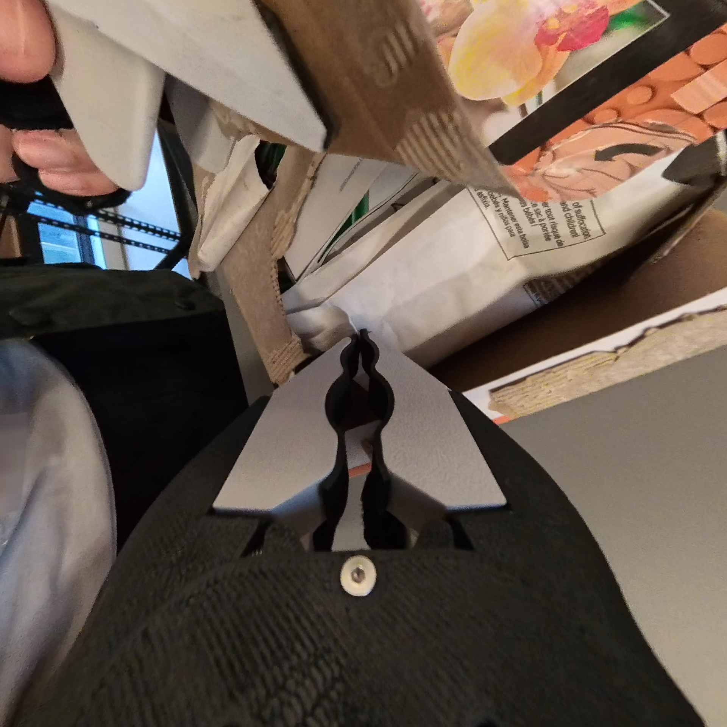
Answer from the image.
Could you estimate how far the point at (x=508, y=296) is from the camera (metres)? 0.113
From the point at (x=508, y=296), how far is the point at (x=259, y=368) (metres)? 0.208
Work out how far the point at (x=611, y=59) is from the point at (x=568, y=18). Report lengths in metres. 0.018
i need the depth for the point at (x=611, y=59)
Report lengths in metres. 0.077
